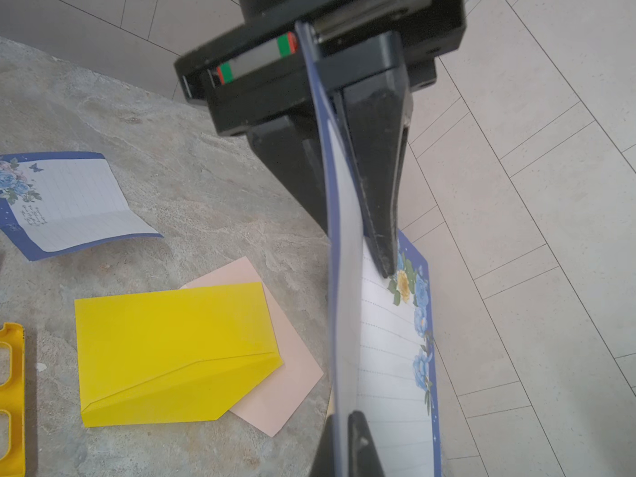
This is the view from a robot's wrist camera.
> The surface at (528,247) or the floral letter paper at (391,341): which one is farther away from the camera?
a. the floral letter paper at (391,341)
b. the surface at (528,247)
b.
> Along the viewing direction, how far away is the surface at (378,11)?
a. 19.0 centimetres
b. 40.2 centimetres
c. 4.3 centimetres
d. 9.0 centimetres
d.
> Can you tell how far the yellow envelope at (171,355) is from the camera?
a. 7.0 centimetres
b. 37.8 centimetres
c. 12.3 centimetres
d. 21.6 centimetres
b.
> How far does the camera sit from the surface at (601,154)?
a. 25.2 centimetres
b. 41.8 centimetres
b.
